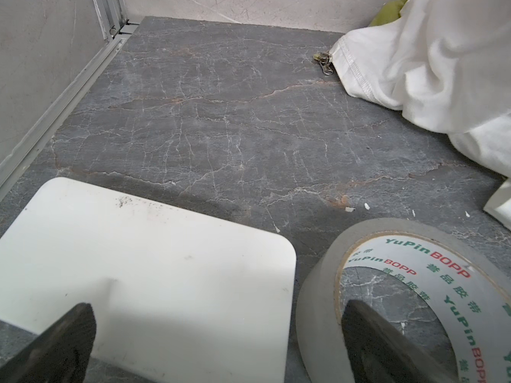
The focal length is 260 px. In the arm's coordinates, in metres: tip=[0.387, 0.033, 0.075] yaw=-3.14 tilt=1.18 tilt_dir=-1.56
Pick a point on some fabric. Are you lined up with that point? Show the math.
Fabric: at (477, 62)
Going straight down, the gripper lands at: (217, 334)
Offset right in the image ≈ 0.193 m
Offset up in the image ≈ 0.159 m
Image right, in the arm's axes = (cos(yaw), sin(yaw)) = (cos(-3.14), sin(-3.14)) = (-1.000, -0.002)
Image up, in the arm's axes = (-sin(yaw), cos(yaw)) = (0.002, -1.000)
Move = offset right × image right + offset up × image up = 0.193 × (-1.000, -0.002) + 0.159 × (0.002, -1.000) = (-0.193, -0.159) m
New position = tip + move = (0.387, 0.033) + (-0.193, -0.159) = (0.194, -0.126) m
Length of the move = √((-0.193)² + (-0.159)²) = 0.250 m
Lined up (within 0.02 m)? 0.250 ≥ 0.02, so no
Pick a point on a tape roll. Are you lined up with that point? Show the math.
Tape roll: at (510, 367)
Going straight down, the gripper lands at: (217, 334)
Offset right in the image ≈ 0.127 m
Offset up in the image ≈ -0.009 m
Image right, in the arm's axes = (cos(yaw), sin(yaw)) = (cos(-3.14), sin(-3.14)) = (-1.000, -0.002)
Image up, in the arm's axes = (-sin(yaw), cos(yaw)) = (0.002, -1.000)
Move = offset right × image right + offset up × image up = 0.127 × (-1.000, -0.002) + (-0.009) × (0.002, -1.000) = (-0.127, 0.009) m
New position = tip + move = (0.387, 0.033) + (-0.127, 0.009) = (0.260, 0.042) m
Length of the move = √((-0.127)² + 0.009²) = 0.127 m
Lined up (within 0.02 m)? 0.127 ≥ 0.02, so no
